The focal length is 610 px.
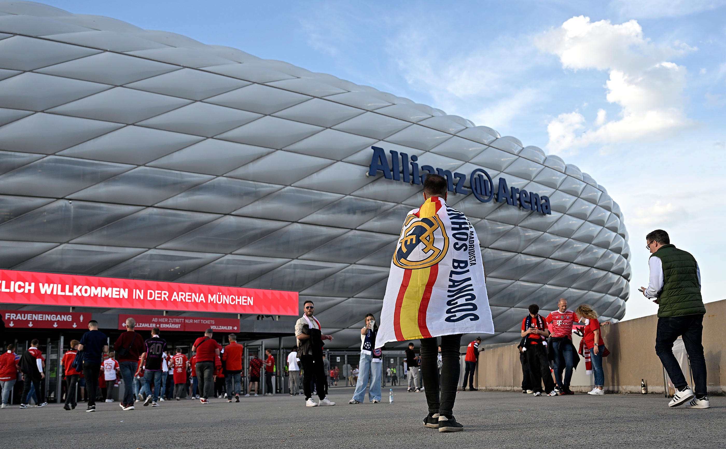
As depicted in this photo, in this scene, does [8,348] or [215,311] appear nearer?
[8,348]

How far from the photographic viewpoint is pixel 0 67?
15898 mm

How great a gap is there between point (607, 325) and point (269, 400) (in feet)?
19.4

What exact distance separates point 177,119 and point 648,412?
16.1 metres

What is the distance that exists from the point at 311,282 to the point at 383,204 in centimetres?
367

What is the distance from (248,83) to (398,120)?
5711 mm

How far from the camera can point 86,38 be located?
57.1 ft

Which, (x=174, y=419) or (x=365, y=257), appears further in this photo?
(x=365, y=257)

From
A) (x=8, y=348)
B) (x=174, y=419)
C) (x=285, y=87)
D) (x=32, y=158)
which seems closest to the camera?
(x=174, y=419)

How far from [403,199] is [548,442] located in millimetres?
18743

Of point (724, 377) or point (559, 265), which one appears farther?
point (559, 265)

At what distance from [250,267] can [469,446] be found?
53.2ft

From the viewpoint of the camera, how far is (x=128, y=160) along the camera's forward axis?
16.7 metres

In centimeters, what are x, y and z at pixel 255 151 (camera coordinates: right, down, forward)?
(-323, -221, 1842)

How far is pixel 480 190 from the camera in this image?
2330 cm

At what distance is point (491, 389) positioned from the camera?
12320mm

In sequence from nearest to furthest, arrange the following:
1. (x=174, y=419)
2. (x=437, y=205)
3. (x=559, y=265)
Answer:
(x=437, y=205), (x=174, y=419), (x=559, y=265)

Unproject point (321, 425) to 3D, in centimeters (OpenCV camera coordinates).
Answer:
(-25, 123, 374)

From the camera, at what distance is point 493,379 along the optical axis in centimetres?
1223

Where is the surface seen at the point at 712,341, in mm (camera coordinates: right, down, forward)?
(3129, 1052, 5477)

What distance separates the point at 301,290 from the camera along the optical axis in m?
19.0

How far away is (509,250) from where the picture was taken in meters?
23.8

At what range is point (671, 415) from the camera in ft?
11.5
